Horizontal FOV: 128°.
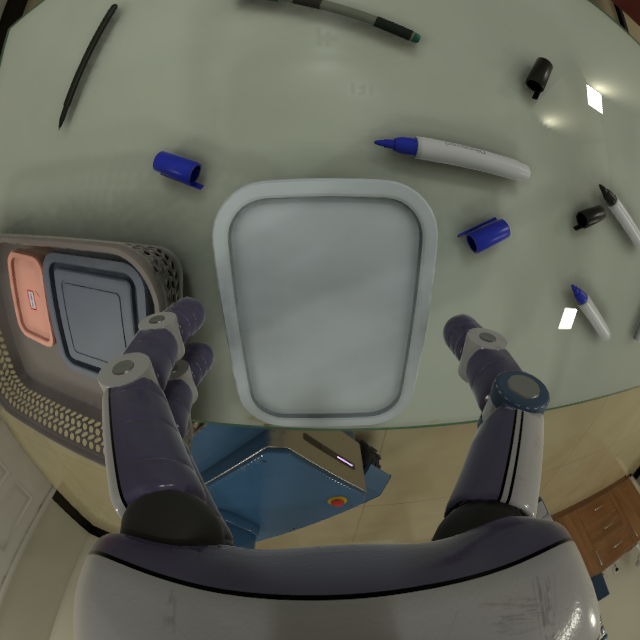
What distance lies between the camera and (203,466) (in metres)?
0.656

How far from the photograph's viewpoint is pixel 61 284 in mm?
159

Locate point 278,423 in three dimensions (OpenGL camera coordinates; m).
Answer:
(-0.025, -0.062, -0.163)

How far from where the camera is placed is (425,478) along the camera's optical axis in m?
1.008

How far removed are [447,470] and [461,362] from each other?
1.165 m

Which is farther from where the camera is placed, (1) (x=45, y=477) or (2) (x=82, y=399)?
(1) (x=45, y=477)

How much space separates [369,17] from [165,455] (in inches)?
9.87

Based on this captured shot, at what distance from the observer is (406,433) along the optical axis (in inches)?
34.35

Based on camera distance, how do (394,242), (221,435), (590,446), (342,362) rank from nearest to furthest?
(394,242), (342,362), (221,435), (590,446)

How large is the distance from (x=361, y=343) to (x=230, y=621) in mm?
132

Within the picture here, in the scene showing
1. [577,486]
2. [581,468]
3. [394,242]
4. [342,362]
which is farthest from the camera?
[577,486]

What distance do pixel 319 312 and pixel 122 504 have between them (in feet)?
0.371

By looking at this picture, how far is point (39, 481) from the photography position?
4.052 feet

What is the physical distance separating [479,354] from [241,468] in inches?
23.50

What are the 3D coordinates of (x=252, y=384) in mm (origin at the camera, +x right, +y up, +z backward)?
(-38, -36, -155)

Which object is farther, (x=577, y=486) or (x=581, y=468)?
(x=577, y=486)

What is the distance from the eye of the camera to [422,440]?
0.893 meters

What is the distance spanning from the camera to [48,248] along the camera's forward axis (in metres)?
0.176

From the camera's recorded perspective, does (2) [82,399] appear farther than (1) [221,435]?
No

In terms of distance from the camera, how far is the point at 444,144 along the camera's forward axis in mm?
153

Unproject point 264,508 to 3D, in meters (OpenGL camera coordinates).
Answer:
(-0.146, -0.494, -0.631)

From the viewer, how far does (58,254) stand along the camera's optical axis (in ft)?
0.481
